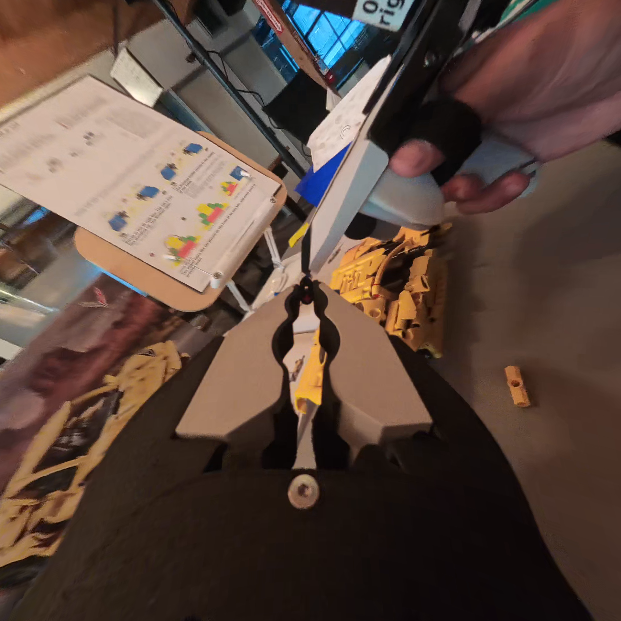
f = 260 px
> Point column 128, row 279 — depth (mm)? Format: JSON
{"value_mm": 412}
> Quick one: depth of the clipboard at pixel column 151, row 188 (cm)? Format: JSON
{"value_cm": 46.4}
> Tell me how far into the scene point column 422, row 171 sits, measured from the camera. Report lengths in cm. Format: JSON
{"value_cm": 12.4}
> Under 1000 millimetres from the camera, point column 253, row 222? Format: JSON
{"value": true}
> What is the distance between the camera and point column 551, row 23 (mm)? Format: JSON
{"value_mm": 108}
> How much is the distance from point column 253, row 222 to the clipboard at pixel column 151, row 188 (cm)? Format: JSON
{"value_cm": 18.5}
